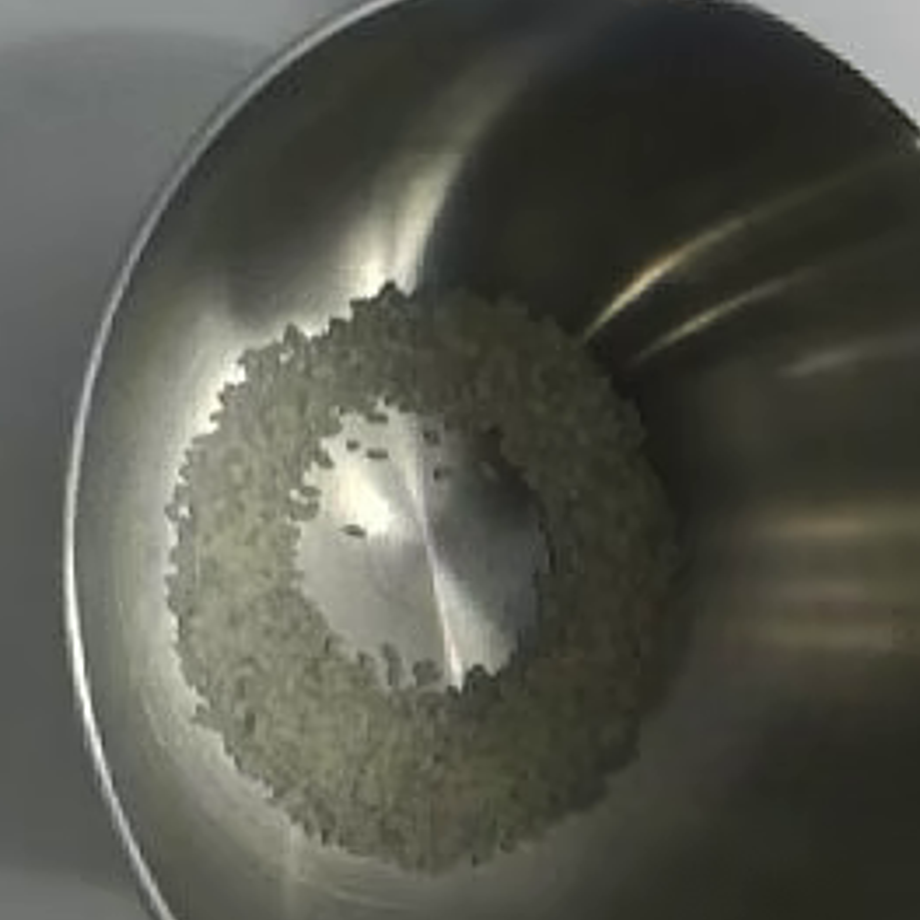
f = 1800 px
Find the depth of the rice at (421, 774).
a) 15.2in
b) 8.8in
a
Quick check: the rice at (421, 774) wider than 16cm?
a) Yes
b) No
b
